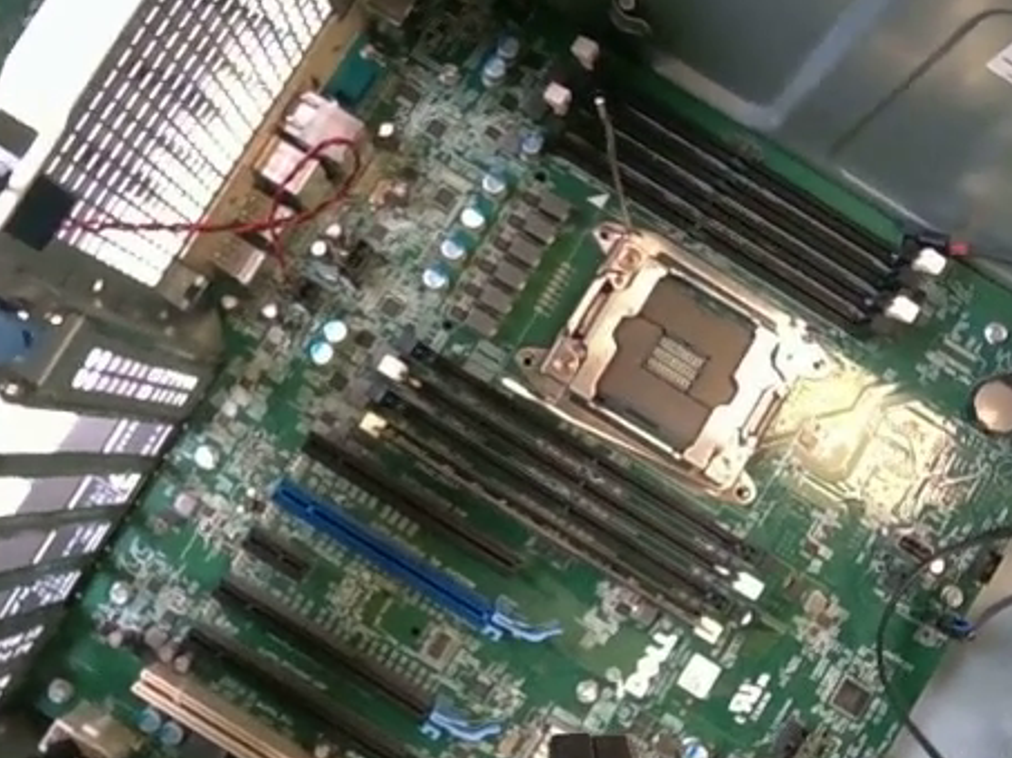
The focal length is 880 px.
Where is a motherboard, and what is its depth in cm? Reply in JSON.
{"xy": [557, 450], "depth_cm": 32.6}
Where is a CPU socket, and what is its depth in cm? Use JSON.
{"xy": [673, 361], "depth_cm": 32.8}
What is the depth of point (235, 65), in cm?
25.8
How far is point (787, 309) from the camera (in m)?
0.330
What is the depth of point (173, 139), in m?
0.250
